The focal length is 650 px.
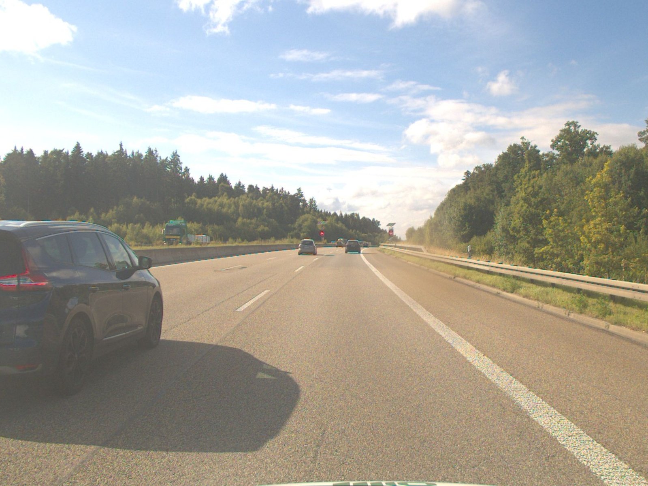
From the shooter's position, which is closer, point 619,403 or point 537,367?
point 619,403

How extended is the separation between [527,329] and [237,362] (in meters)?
5.65

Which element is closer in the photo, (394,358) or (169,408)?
(169,408)

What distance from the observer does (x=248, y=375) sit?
287 inches

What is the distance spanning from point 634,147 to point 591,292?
55.2 meters

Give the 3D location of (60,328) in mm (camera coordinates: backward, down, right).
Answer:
(-5971, 733, -2366)

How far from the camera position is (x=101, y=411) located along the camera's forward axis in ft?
18.9

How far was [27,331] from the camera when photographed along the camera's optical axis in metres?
5.33

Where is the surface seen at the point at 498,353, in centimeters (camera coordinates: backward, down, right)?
(-884, 143, 238)

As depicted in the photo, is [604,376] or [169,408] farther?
[604,376]

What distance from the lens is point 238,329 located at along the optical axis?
1089 cm

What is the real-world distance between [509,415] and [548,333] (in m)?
5.70

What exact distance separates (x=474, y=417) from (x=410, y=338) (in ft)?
14.8

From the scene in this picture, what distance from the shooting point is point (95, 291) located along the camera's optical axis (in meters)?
6.79

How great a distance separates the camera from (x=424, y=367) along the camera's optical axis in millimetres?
7840

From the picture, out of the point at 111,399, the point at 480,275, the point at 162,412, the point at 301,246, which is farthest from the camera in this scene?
the point at 301,246

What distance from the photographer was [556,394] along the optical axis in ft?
21.3

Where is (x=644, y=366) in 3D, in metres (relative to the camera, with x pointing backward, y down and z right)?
(-7.98, 1.47, 3.98)

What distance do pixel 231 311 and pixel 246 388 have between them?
7097mm

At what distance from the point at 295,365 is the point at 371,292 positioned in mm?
10843

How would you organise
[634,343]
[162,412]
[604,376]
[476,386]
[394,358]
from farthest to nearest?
1. [634,343]
2. [394,358]
3. [604,376]
4. [476,386]
5. [162,412]

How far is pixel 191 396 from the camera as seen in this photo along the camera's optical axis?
6386 mm

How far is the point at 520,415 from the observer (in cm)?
577
